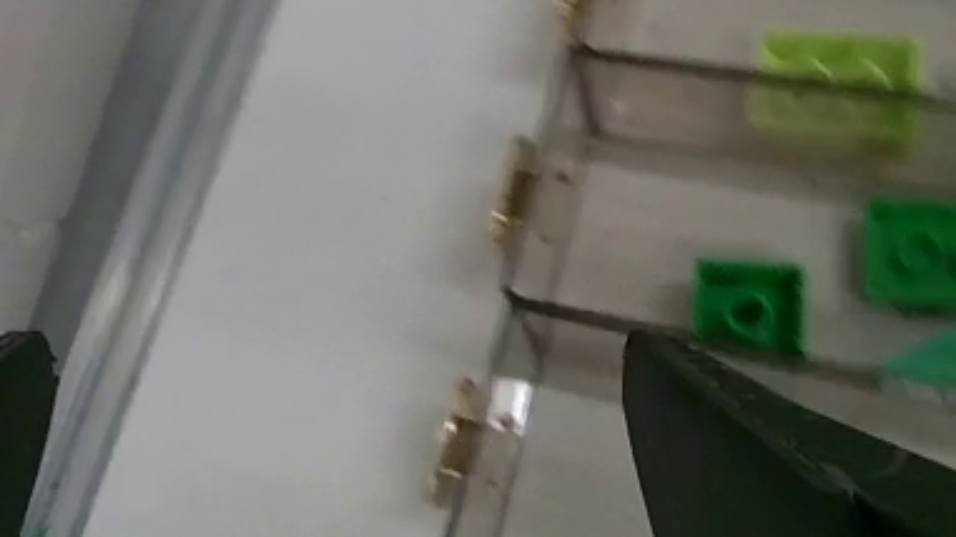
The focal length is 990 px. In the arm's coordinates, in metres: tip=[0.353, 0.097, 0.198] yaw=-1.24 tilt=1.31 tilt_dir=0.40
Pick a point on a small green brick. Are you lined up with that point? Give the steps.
Small green brick: at (748, 299)
Going straight down, the gripper lands at: (493, 509)
Gap right in the picture: about 0.081 m
Gap up in the picture: about 0.057 m
Picture right, in the arm's axes = (cos(yaw), sin(yaw)) = (cos(-1.24), sin(-1.24)) = (0.325, -0.946)
Picture up, in the arm's axes = (-sin(yaw), cos(yaw)) = (0.946, 0.325)
Move = gap right * picture right + gap up * picture up = 0.081 * (0.325, -0.946) + 0.057 * (0.946, 0.325) = (0.080, -0.058) m
New position = tip + move = (0.353, 0.097) + (0.080, -0.058) = (0.433, 0.039) m
Length of the move = sqrt(0.080^2 + (-0.058)^2) = 0.099 m
Lined up (within 0.02 m)? 0.099 >= 0.02, so no
